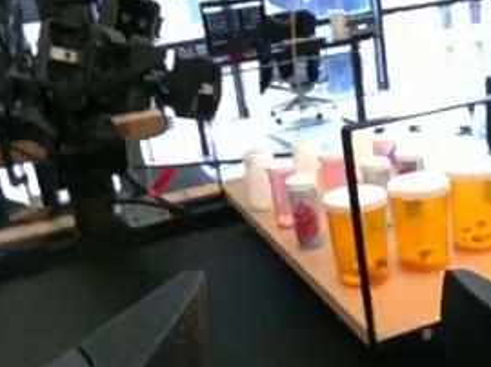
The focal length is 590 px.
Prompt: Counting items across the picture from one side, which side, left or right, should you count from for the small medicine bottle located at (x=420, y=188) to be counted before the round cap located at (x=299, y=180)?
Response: right

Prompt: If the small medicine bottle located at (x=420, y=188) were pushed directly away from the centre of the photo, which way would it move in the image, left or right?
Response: right

